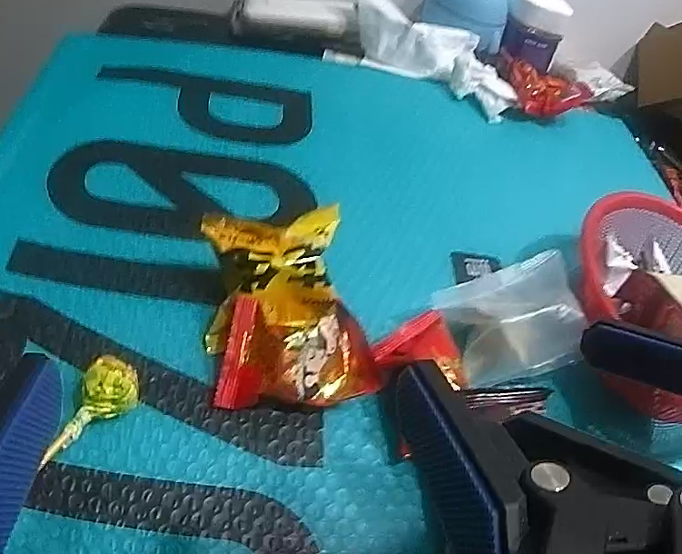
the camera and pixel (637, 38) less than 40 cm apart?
no
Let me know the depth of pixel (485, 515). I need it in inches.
Around 3.1 in.
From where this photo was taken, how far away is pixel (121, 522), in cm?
Roughly 20.4 cm from the viewpoint.
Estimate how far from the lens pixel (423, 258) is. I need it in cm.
35.0 cm, roughly.
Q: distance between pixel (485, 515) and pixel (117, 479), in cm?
Roughly 18.7 cm.
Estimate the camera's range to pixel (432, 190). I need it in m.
Estimated at 0.396 m.
